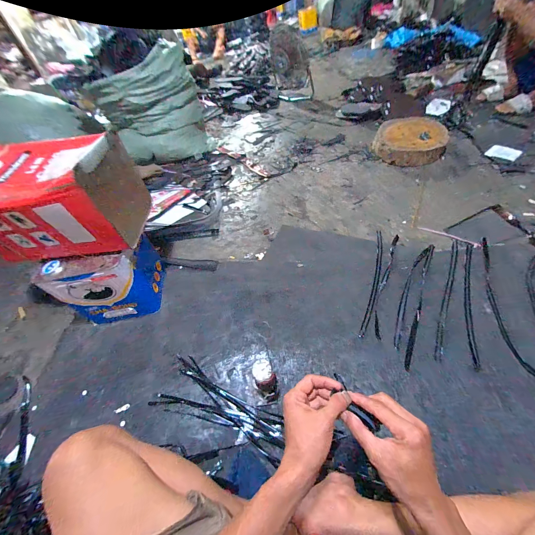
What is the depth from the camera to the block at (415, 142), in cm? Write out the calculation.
Edge pixels: (372, 142), (448, 142)
Real size across the view ≈ 39.7 cm
Size in the image = 448 - 372 = 76 px
Focal length ≈ 240 px
Distance = focal length × real size / size in the image = 240 × 39.7 / 76 = 125.4 cm
